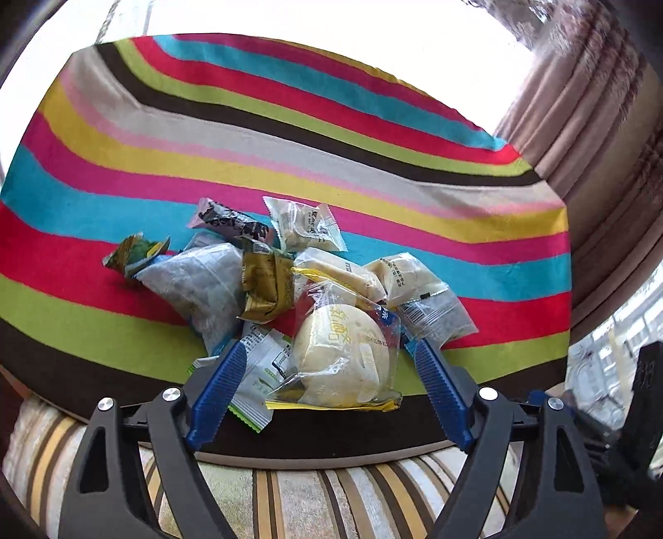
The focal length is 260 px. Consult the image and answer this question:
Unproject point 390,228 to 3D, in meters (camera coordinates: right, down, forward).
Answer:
(0.075, -0.061, 0.321)

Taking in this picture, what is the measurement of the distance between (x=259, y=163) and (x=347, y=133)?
7.91 inches

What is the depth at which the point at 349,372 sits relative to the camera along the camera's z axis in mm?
129

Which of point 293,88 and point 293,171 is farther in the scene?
point 293,88

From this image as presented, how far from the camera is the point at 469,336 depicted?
0.256 metres

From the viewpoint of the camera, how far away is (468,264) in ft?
1.125

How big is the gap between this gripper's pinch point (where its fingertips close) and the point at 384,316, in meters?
0.060

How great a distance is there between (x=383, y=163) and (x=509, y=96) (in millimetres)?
469

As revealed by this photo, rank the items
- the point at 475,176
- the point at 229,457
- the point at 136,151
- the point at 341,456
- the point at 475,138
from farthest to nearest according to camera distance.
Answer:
the point at 475,138 > the point at 475,176 > the point at 136,151 > the point at 341,456 > the point at 229,457

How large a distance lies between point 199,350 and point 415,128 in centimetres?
56.1

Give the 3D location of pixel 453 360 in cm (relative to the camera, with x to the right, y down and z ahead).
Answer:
(12.3, 8.6, 23.0)

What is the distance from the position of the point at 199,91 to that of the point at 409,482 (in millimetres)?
562

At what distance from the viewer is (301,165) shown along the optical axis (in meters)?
0.334

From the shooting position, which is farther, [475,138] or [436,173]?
[475,138]

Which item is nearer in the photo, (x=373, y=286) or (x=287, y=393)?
(x=287, y=393)

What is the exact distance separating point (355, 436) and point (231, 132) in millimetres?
397

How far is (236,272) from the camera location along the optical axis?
0.159m

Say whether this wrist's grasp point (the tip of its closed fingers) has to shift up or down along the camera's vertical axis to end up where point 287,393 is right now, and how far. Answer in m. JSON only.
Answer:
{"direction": "down", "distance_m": 0.028}

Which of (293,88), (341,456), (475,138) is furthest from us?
(475,138)

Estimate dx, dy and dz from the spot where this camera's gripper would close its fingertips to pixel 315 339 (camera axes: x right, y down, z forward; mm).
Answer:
(-9, 0, 7)

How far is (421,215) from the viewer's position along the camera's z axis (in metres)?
0.374

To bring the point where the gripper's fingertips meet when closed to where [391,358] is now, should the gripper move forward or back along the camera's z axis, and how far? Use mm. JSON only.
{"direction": "forward", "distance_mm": 28}

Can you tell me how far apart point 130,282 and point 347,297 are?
17.8 cm

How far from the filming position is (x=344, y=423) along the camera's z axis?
6.39 inches

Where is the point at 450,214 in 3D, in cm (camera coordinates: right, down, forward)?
(20.4, -10.6, 40.0)

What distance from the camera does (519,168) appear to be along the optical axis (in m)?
0.423

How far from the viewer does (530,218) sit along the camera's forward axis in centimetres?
35.6
